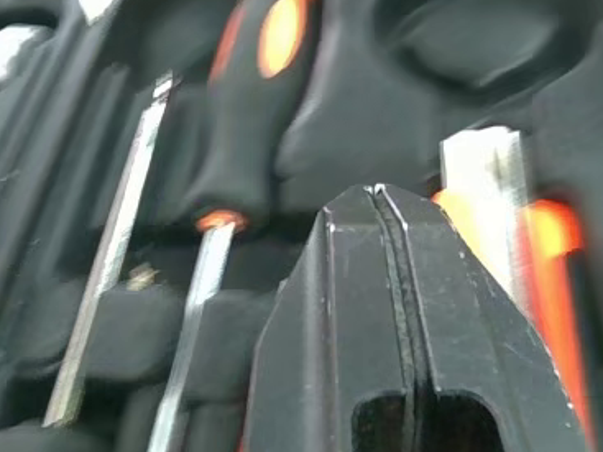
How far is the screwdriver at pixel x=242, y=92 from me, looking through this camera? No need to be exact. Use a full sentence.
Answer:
The depth of the screwdriver at pixel x=242, y=92 is 6 inches.
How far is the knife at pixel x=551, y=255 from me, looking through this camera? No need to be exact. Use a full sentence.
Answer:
The depth of the knife at pixel x=551, y=255 is 5 inches.
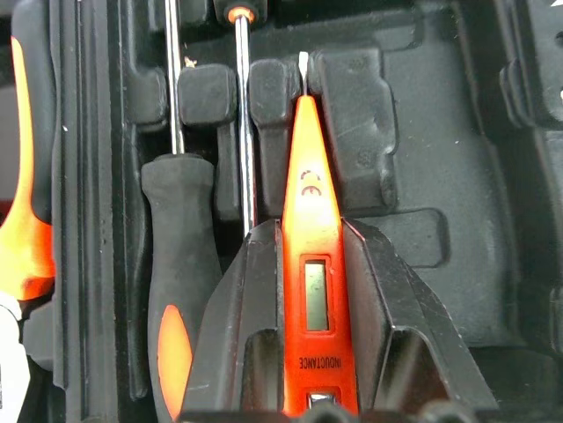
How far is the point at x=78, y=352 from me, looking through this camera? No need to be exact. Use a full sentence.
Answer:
The depth of the point at x=78, y=352 is 4 inches.
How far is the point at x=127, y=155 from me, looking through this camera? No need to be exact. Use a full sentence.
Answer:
The depth of the point at x=127, y=155 is 4 inches.
